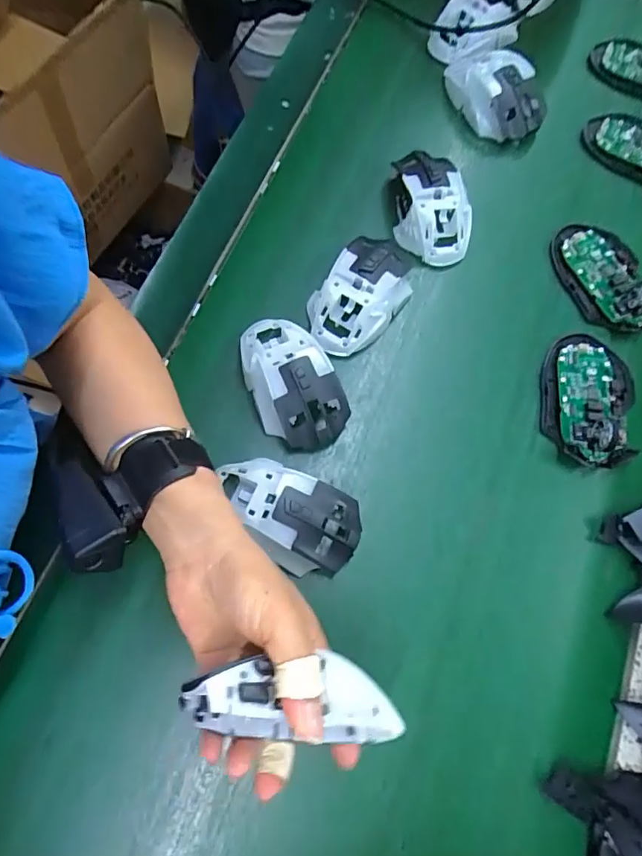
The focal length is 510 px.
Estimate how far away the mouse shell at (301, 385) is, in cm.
40.3
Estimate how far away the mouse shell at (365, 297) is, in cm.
42.7
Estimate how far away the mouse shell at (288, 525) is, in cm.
36.6
